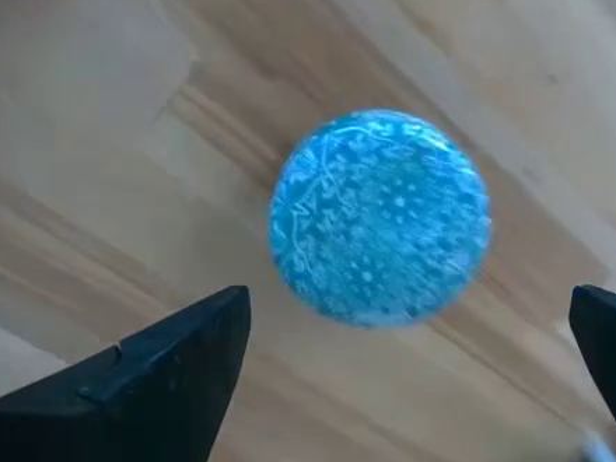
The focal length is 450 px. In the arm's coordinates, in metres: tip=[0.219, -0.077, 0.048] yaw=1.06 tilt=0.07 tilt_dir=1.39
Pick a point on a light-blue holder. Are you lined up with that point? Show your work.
Light-blue holder: at (381, 214)
Spot straight below the gripper: (410, 266)
Error right in the image ~ -0.007 m
Error up in the image ~ 0.015 m
Image right, in the arm's axes = (cos(yaw), sin(yaw)) = (cos(1.06), sin(1.06)) = (0.489, 0.872)
Image up, in the arm's axes = (-sin(yaw), cos(yaw)) = (-0.872, 0.489)
Move = error right * image right + error up * image up = -0.007 * (0.489, 0.872) + 0.015 * (-0.872, 0.489) = (-0.017, 0.001) m
Goal = tip + move = (0.219, -0.077) + (-0.017, 0.001) = (0.202, -0.076) m
Length of the move = sqrt((-0.017)**2 + 0.001**2) = 0.017 m
Lined up (within 0.02 m)? 0.017 < 0.02, so yes
